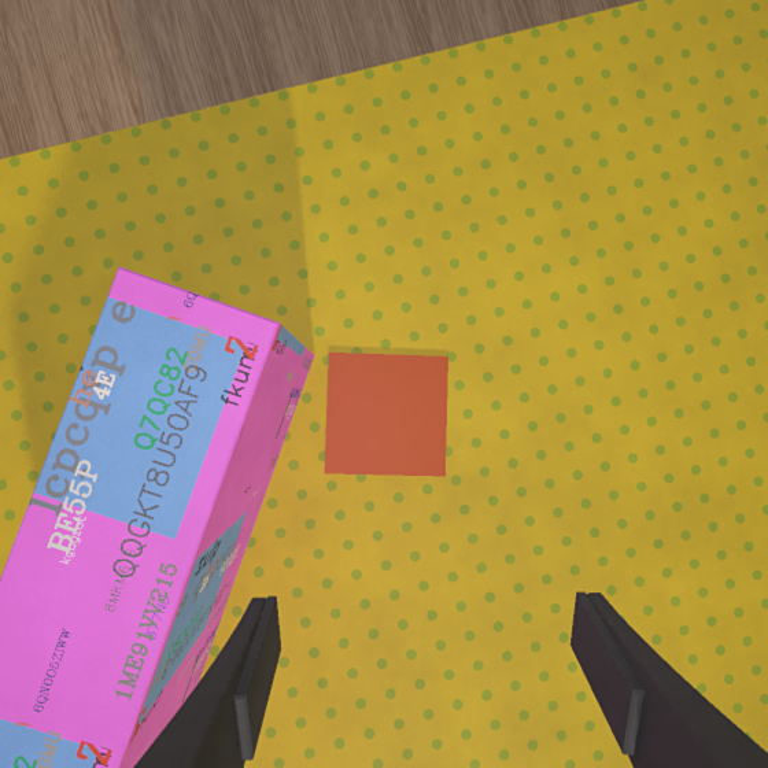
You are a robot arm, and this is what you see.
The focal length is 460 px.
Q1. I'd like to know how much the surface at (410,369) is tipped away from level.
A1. 0 deg

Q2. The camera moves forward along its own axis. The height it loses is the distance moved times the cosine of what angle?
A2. 3 deg

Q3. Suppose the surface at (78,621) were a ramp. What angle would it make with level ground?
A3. 0 deg

